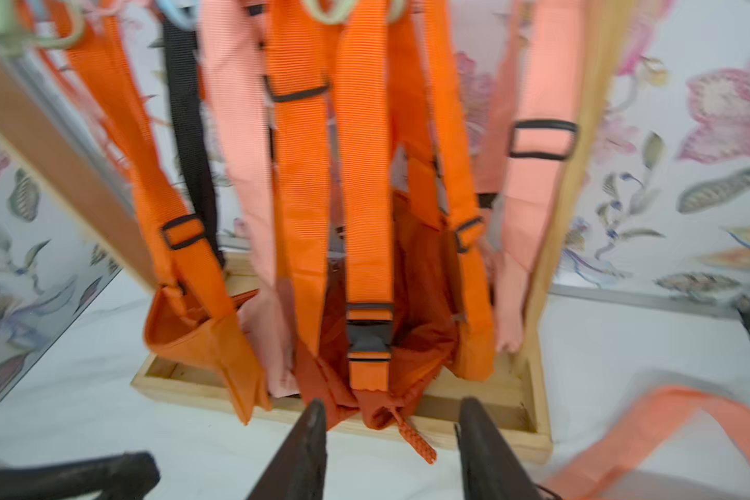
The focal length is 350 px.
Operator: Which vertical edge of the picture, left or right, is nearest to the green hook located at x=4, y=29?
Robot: left
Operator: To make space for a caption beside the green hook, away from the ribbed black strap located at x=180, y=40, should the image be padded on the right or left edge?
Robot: left
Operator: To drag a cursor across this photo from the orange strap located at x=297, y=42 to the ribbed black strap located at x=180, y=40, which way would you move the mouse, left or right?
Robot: left
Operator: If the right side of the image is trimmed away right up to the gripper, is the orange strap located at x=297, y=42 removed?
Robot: no
